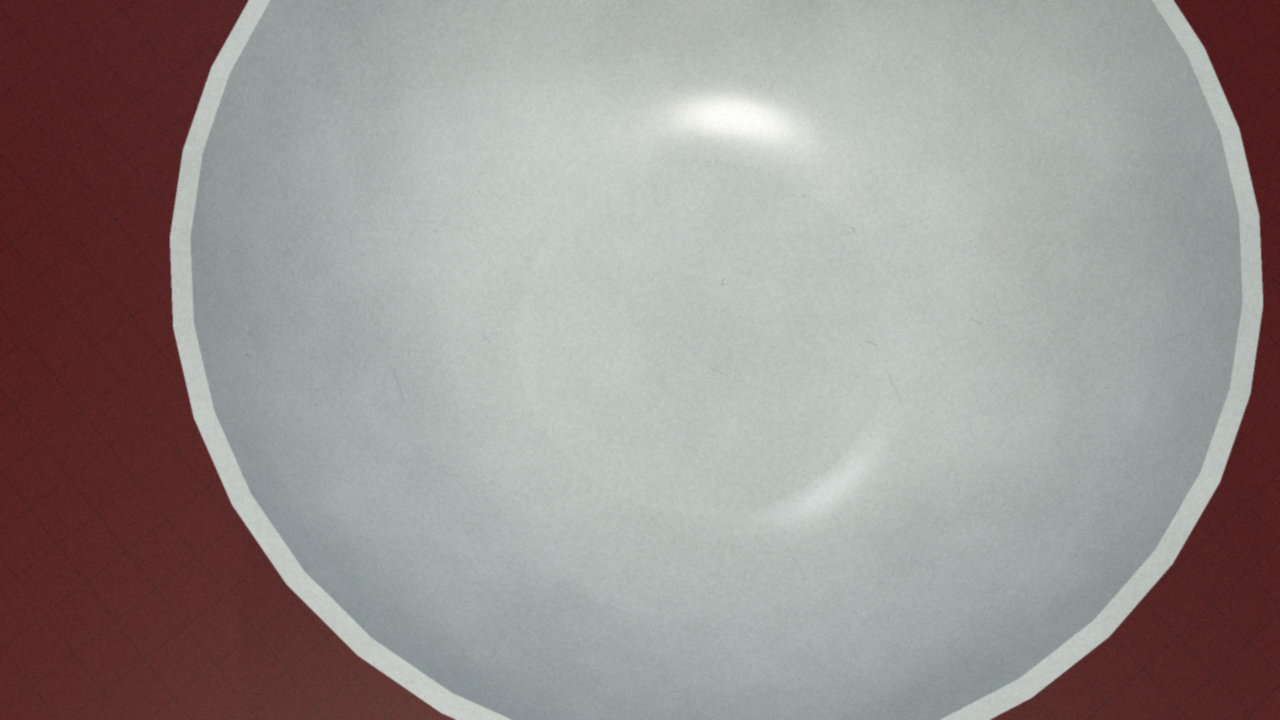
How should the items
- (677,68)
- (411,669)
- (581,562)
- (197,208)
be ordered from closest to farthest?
1. (411,669)
2. (197,208)
3. (581,562)
4. (677,68)

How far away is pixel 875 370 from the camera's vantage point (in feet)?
1.001

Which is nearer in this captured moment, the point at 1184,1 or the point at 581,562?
the point at 581,562

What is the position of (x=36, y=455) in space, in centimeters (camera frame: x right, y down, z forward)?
(-10.4, 1.6, 30.4)

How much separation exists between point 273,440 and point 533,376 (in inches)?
2.19

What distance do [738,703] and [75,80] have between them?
16.9 cm

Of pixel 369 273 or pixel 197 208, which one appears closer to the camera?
pixel 197 208

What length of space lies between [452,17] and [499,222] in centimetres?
3.7

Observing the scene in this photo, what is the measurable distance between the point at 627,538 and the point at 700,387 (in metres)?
0.030

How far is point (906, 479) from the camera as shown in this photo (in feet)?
0.976

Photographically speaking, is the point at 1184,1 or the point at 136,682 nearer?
the point at 136,682

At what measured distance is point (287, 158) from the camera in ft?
0.922

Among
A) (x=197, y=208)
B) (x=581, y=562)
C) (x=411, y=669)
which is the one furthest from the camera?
(x=581, y=562)

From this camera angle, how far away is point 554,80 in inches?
12.27

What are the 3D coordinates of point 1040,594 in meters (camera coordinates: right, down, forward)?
(0.060, 0.035, 0.261)

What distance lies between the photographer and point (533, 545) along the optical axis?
11.41 inches

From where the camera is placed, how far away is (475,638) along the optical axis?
264 mm

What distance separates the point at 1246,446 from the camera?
1.004ft

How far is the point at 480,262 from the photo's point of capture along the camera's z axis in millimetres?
309

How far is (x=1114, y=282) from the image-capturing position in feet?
0.933

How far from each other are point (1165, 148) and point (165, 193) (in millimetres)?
174

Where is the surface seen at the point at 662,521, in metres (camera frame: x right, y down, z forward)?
(0.004, 0.027, 0.297)

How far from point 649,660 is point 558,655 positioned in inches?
0.58
